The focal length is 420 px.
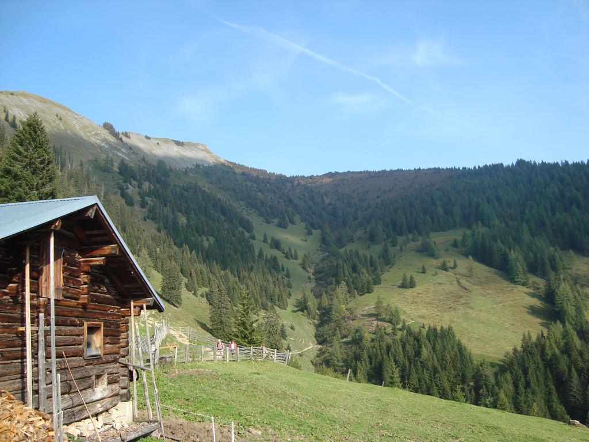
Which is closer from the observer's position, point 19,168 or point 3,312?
point 3,312

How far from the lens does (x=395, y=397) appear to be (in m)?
37.9

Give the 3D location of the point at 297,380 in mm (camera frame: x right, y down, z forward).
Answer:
(268, 13513, 35719)

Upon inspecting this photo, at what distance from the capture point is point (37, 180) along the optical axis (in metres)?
40.5

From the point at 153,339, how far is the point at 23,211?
38.5 metres

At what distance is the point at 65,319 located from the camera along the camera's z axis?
12.5m

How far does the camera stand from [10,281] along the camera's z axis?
10734mm

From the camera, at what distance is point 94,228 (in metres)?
12.8

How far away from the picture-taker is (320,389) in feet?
109

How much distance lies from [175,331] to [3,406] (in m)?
52.3

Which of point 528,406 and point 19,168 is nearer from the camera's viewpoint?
point 19,168

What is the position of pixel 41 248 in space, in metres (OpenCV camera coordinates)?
(-6.66, 0.72, 11.12)

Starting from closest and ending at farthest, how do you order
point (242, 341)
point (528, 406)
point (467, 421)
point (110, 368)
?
point (110, 368), point (467, 421), point (242, 341), point (528, 406)

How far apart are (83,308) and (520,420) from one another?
35944 millimetres

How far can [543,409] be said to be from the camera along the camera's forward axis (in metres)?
73.8

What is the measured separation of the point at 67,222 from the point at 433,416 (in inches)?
1096

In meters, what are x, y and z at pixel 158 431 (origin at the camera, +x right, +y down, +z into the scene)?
(-4.78, 7.38, 14.82)

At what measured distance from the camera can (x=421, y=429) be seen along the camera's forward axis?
24531mm

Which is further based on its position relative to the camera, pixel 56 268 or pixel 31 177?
pixel 31 177

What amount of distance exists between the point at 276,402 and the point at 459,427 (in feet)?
39.6

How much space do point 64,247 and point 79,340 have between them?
119 inches

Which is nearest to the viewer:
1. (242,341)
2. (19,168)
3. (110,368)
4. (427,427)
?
(110,368)

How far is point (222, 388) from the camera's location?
2628 cm
